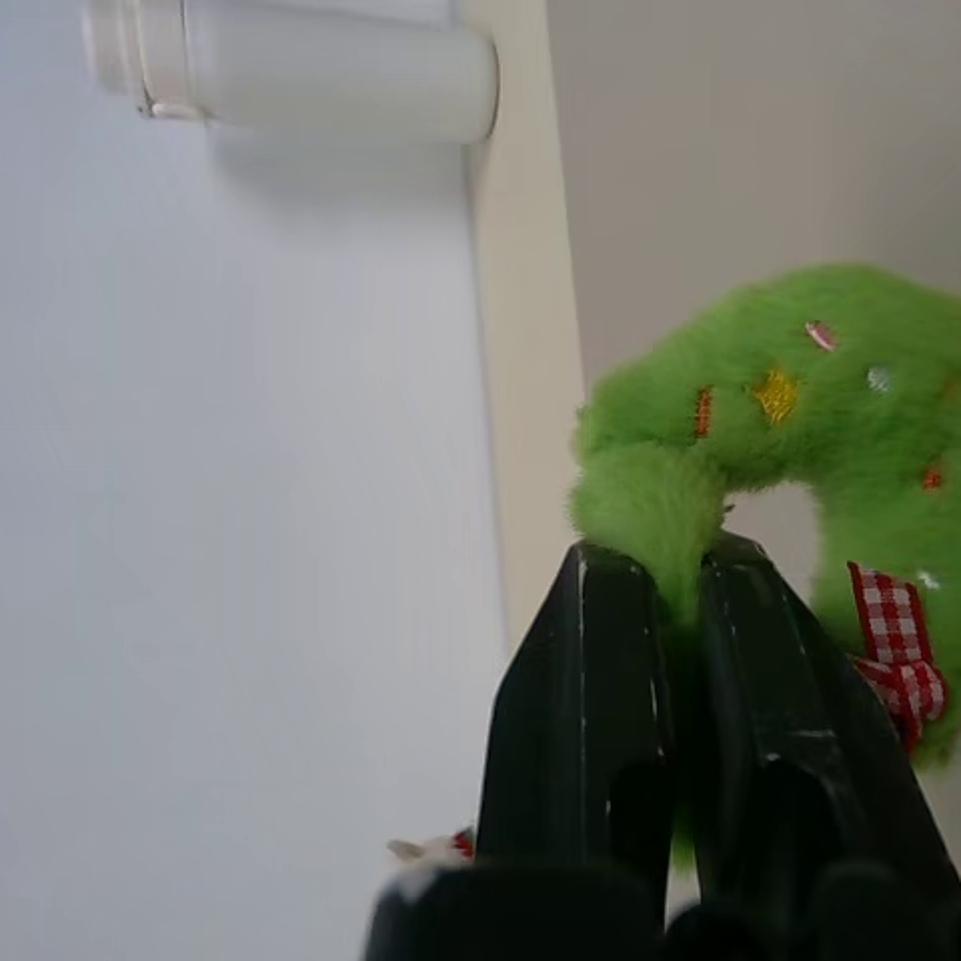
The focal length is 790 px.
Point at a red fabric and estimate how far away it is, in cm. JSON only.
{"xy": [897, 665], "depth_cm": 9.2}
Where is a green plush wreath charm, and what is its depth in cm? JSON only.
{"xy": [861, 385], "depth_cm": 9.9}
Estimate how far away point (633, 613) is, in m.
0.073
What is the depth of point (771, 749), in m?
0.062
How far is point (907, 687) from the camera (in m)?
0.089
